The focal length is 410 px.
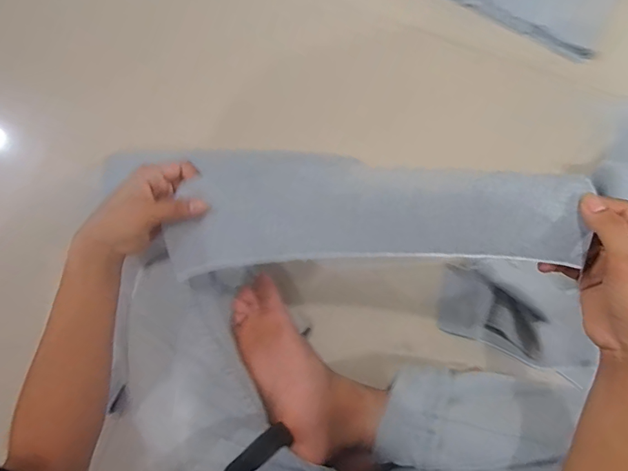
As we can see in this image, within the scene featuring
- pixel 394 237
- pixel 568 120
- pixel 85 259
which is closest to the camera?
pixel 394 237

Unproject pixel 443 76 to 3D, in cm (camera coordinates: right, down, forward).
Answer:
(23.1, -28.3, 72.3)

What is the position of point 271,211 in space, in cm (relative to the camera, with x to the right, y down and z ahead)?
(-4.3, -2.5, 41.3)

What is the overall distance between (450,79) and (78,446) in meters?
0.757

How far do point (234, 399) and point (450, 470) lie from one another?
0.261m

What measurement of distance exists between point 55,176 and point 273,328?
0.498m

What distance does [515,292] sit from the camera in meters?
0.587

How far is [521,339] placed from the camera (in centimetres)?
59.7

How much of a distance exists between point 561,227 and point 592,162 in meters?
0.426

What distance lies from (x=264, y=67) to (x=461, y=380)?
1.800 ft

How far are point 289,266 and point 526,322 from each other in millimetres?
360

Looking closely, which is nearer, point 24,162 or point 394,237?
point 394,237

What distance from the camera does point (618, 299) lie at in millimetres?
294

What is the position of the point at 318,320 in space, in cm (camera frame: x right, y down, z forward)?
(0.7, 13.3, 63.5)

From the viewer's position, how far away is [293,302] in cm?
63.3

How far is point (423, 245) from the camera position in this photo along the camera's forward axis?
38.0 centimetres

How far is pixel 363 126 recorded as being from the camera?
0.759 meters

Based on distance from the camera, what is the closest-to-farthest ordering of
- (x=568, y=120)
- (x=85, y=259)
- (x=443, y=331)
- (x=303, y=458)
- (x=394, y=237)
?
(x=394, y=237) < (x=85, y=259) < (x=303, y=458) < (x=443, y=331) < (x=568, y=120)

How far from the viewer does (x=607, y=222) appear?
1.012 feet

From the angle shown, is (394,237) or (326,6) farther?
(326,6)

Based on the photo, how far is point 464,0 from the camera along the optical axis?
68.9 cm

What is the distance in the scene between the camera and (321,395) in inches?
19.73

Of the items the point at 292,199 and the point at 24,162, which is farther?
the point at 24,162
